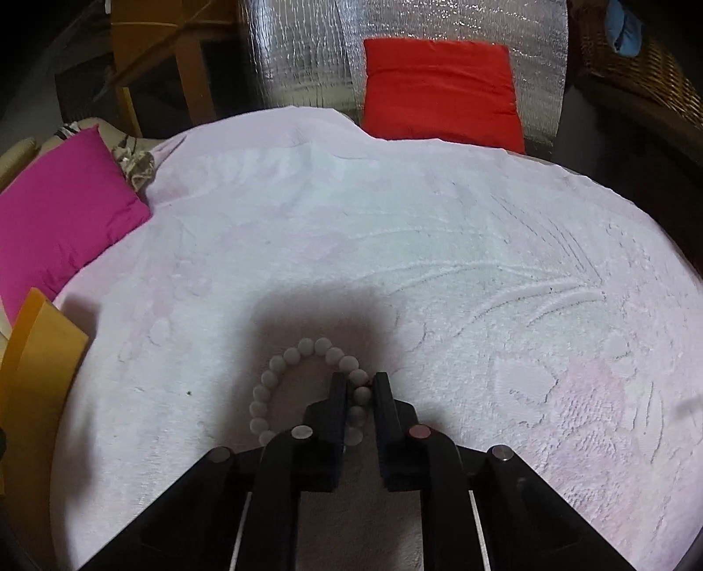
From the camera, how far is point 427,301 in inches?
6.24

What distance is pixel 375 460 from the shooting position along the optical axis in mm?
108

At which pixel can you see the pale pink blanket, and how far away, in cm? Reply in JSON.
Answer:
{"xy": [396, 246], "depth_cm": 19.6}

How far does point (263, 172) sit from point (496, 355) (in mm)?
377

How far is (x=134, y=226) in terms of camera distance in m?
0.335

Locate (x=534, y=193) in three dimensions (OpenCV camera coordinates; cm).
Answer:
(21.6, -14.1, 25.4)

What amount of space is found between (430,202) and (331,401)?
0.702 feet

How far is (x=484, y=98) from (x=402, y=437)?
72.0 centimetres

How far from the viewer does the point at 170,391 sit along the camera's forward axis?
13.8 centimetres

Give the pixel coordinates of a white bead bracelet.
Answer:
[281,387]

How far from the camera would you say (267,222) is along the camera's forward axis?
24.2 cm

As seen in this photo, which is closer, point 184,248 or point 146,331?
point 146,331

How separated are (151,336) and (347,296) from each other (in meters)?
0.156

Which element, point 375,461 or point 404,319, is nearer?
point 375,461

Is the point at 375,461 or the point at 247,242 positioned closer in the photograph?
the point at 375,461

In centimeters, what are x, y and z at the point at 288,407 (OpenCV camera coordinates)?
(-3.4, 5.0, 12.8)

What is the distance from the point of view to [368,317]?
15.5cm

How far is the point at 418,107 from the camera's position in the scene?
1.573 feet

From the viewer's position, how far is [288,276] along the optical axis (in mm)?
186
